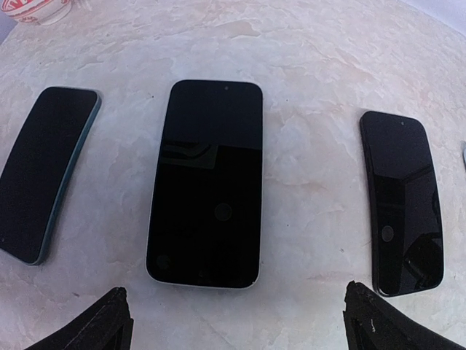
> Measured side to side, is the phone at (204, 240) larger than 10 cm? (yes/no)
No
> Tell me the distance between the camera and the phone at (204, 240). I need it in centimeters. Digits only.
15.2
> the depth at the red-and-white patterned bowl (centimeters)? Digits only.
19.4
